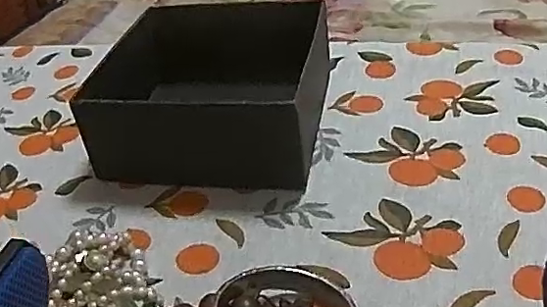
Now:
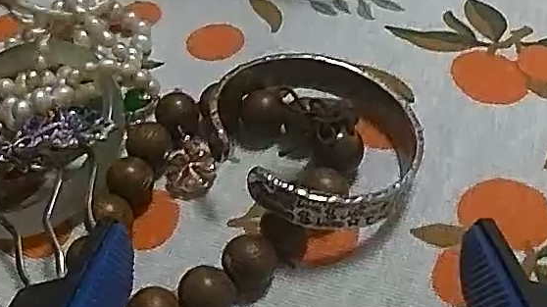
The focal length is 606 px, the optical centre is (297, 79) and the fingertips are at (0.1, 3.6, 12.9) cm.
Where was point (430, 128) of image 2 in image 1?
[364, 305]
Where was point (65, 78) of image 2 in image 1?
[95, 302]
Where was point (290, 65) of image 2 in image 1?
[260, 276]
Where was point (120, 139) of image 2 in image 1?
out of view
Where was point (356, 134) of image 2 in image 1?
out of view
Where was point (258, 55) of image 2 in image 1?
[236, 271]
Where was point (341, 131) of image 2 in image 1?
out of view
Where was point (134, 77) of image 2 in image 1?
[146, 295]
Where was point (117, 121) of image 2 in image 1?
out of view
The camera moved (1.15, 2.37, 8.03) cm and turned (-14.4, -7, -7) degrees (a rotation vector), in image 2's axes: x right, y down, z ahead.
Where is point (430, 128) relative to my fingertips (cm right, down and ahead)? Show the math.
Match in image 1: (364, 305)
Lens distortion: too large to triangulate
Depth by eye ~ 18.4 cm
Right of the camera = (x - centre x) * depth / focal length = (430 - 297) * 18.4 / 606 = 4.0 cm
Down from the camera = (y - centre y) * depth / focal length = (128 - 79) * 18.4 / 606 = 1.5 cm
From the fingertips = (right, down, depth) - fingertips = (4.0, 1.5, 18.4) - (0.1, 3.6, 12.9) = (3.9, -2.1, 5.5) cm
Is that point where the fingertips would close? no
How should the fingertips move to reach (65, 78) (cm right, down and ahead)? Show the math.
Match in image 1: (95, 302)
Lens distortion: too large to triangulate
Depth by eye ~ 18.8 cm
Right of the camera ~ -7.6 cm
Down from the camera ~ 0.0 cm
From the fingertips = (right, down, depth) - fingertips = (-7.6, 0.0, 18.8) - (0.1, 3.6, 12.9) = (-7.7, -3.6, 5.9) cm
Is that point where the fingertips would close? no
